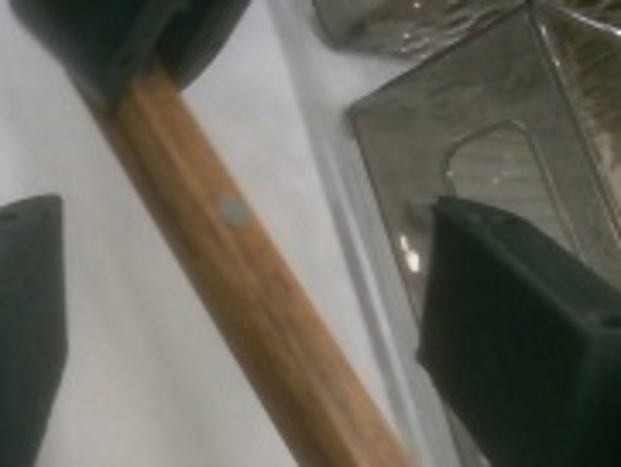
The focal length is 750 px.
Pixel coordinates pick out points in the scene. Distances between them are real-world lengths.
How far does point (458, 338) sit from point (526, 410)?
0.014 m

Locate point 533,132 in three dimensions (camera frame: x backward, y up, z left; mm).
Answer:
(-240, 31, -66)

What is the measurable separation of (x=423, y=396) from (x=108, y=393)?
0.128 metres

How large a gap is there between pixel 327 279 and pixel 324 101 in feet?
0.239

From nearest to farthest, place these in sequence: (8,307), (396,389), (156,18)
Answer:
(8,307) < (156,18) < (396,389)

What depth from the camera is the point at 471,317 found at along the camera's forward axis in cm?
9.2

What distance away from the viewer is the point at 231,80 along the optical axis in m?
0.243

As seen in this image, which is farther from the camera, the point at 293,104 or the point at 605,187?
the point at 293,104

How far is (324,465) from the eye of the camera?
0.114 meters

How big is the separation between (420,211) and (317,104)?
0.175 feet

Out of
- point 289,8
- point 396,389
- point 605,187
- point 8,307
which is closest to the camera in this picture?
point 8,307

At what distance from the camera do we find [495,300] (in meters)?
0.087

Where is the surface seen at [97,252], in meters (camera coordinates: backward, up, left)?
(-0.179, -0.005, 0.053)

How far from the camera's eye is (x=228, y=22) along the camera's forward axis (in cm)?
11.9

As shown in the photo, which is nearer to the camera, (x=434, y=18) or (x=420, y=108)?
(x=420, y=108)

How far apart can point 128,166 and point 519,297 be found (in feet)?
0.210

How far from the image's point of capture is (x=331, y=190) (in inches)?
10.39

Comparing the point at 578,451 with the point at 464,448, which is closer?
the point at 578,451

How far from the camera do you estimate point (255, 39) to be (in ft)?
0.855

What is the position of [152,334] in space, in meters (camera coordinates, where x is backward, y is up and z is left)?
(-0.184, -0.025, 0.040)

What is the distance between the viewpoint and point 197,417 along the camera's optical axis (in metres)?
0.186

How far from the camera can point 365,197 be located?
279mm

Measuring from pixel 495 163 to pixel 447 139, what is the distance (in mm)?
18
